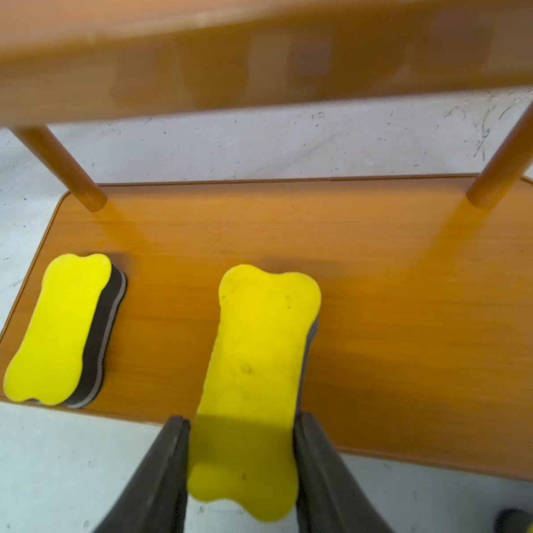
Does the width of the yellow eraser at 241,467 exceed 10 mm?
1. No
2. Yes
2
